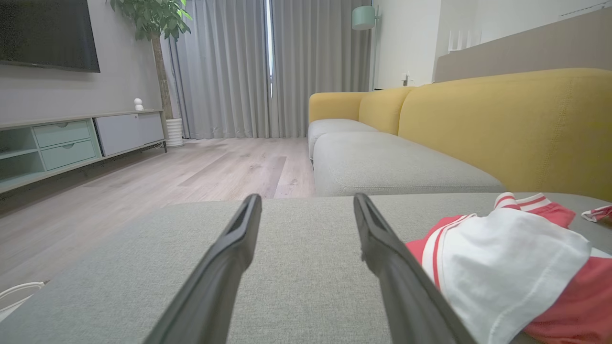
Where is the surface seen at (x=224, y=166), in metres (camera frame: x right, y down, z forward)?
(-0.761, -0.151, 2.193)

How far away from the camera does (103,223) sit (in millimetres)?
1172

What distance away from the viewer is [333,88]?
11.790ft

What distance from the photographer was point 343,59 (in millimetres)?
3463

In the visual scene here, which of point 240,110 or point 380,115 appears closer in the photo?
point 380,115

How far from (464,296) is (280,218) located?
0.913ft

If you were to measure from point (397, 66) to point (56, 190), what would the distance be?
317.8 cm

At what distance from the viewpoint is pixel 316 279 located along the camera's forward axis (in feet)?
0.868

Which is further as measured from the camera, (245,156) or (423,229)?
(245,156)

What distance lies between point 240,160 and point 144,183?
2.856ft

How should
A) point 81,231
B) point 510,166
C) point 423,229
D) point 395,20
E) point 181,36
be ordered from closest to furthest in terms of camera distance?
point 423,229, point 510,166, point 81,231, point 395,20, point 181,36

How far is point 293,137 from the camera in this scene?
12.509ft

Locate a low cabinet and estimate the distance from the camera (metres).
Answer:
[119, 131], 2.036 metres

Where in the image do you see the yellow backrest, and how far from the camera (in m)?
[502, 129], 0.765 m

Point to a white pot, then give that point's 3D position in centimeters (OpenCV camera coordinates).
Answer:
(174, 131), at (-172.4, -66.5, 303.9)

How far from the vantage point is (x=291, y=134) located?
3831 millimetres

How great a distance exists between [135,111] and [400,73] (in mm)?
2682

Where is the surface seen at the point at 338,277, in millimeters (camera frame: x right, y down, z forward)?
(37, 109, 267)

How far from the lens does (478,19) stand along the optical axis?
1.584 metres

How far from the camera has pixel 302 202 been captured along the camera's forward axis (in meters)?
0.482
